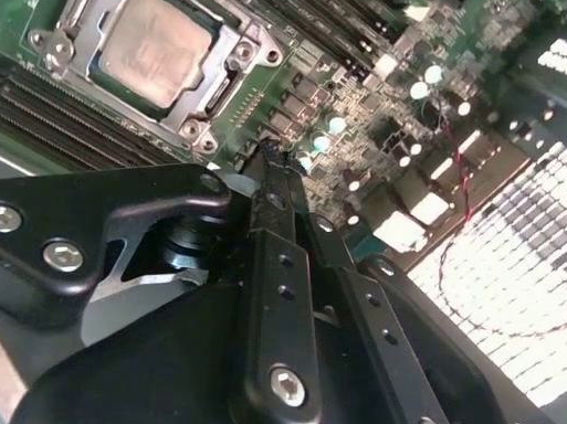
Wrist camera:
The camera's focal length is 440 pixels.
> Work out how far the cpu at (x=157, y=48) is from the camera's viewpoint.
19.6 cm
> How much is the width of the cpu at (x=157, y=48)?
4.4 cm
